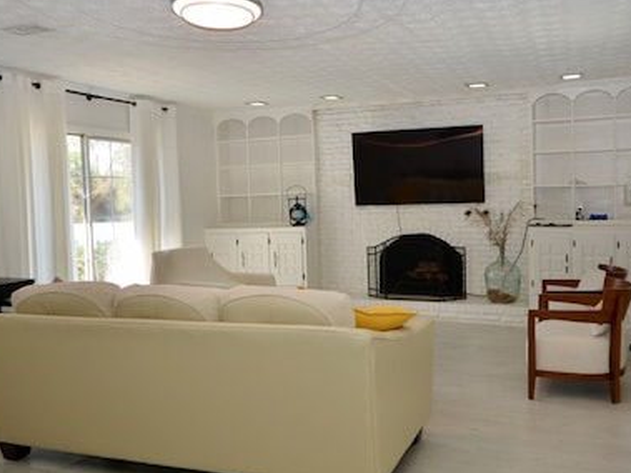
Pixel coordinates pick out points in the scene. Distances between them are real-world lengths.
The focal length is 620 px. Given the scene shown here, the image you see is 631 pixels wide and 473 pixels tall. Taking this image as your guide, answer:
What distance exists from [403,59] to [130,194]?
3.47 m

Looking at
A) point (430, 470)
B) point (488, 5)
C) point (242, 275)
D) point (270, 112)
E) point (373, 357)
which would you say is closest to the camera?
point (373, 357)

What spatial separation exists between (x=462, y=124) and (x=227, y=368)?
205 inches

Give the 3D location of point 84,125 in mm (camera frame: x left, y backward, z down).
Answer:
(2346, -6414, -1130)

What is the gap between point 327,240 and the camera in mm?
8125

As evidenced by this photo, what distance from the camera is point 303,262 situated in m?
7.62

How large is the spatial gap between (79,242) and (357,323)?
13.9ft

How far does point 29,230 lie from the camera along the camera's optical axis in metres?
5.60

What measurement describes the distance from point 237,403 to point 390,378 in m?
0.71

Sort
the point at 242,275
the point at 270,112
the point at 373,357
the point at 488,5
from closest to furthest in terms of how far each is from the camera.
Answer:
the point at 373,357 < the point at 488,5 < the point at 242,275 < the point at 270,112

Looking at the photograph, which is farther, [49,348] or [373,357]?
[49,348]

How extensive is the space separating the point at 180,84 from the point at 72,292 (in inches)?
136

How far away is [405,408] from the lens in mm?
3037

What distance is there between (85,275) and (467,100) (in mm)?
4612

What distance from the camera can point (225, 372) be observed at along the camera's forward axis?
2.86 meters

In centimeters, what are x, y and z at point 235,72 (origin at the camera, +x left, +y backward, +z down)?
(72, -564, -149)

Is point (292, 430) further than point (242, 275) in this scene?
No

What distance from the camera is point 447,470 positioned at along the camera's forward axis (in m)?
3.13

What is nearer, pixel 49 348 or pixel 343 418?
pixel 343 418

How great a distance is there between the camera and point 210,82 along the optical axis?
6118mm

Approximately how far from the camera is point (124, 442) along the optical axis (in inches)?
124

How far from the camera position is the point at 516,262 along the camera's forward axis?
6.97 metres

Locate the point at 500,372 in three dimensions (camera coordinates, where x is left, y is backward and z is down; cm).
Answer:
(-145, -480, 106)
